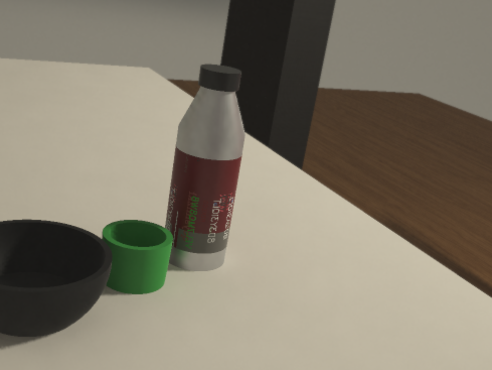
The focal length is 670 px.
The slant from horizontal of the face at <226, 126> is 68 deg.
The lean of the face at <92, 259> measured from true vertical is 13 deg.
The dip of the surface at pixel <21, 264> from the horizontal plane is 58 deg.
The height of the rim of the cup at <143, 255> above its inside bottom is 31 mm.
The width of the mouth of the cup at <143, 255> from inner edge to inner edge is 41 mm.
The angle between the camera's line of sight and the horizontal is 19 deg.
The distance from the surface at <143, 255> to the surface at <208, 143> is 92 mm.
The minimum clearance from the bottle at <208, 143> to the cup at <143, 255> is 14 mm.
